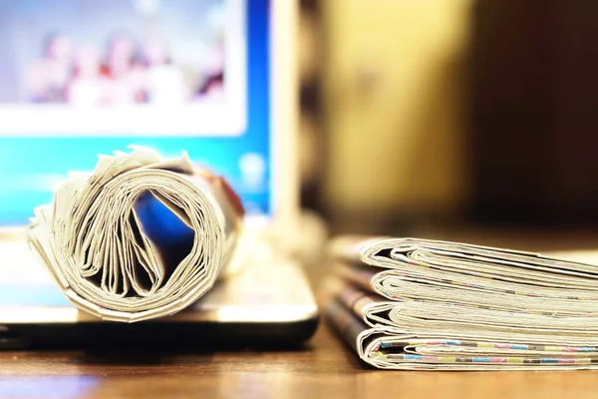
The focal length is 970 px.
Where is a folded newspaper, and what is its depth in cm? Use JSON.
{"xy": [138, 234], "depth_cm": 33.3}
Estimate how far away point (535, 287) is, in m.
0.33
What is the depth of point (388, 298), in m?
0.33
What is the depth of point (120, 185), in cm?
32.0
